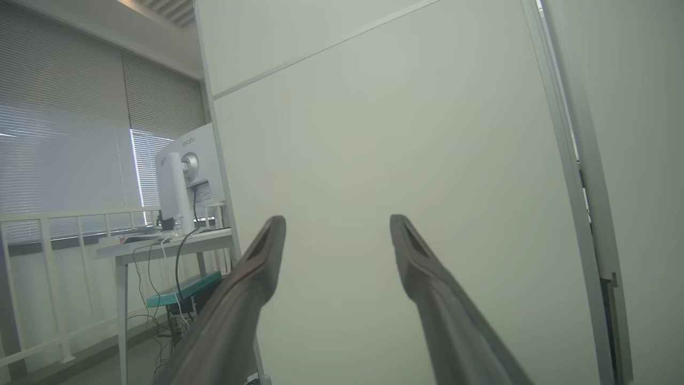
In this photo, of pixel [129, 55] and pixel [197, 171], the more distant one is pixel [129, 55].
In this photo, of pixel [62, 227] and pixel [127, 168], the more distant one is pixel [127, 168].
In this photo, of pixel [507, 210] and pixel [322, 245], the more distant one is pixel [322, 245].
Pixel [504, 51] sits 61.4 centimetres from the camera.
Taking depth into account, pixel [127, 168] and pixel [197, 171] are 165.4 centimetres apart.
